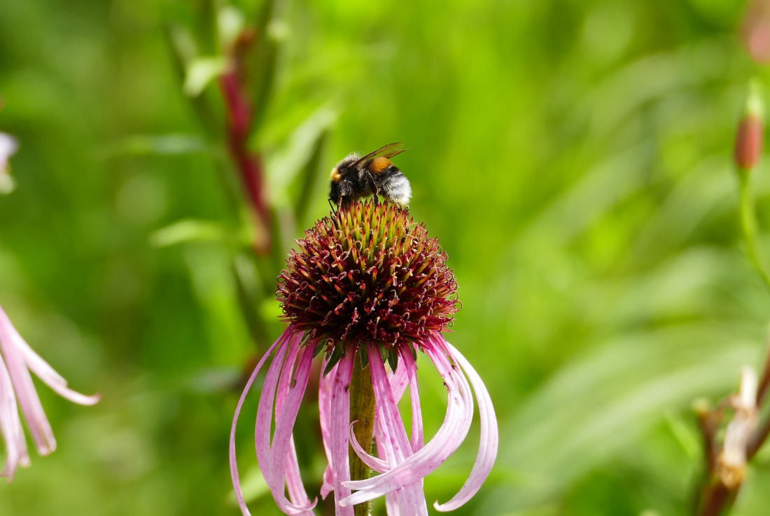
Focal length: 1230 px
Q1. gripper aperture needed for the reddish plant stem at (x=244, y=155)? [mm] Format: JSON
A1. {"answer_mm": 7}

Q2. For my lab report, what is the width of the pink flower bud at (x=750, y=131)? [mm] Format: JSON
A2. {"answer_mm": 5}

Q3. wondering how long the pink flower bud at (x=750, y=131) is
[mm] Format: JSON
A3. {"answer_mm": 18}

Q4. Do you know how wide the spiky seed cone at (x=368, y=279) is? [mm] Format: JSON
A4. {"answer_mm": 33}

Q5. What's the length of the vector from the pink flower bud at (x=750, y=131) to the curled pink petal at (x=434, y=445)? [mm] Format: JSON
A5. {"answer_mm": 101}

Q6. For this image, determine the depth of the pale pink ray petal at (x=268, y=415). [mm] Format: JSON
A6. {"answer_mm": 209}

